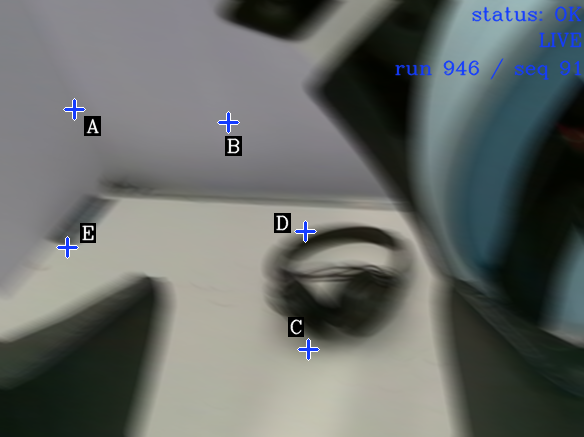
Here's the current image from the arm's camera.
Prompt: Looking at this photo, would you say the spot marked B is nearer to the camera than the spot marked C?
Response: No.

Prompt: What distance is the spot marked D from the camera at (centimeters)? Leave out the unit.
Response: 76.1

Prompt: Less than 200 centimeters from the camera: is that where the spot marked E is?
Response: Yes.

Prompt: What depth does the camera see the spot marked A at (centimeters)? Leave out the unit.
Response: 91.6

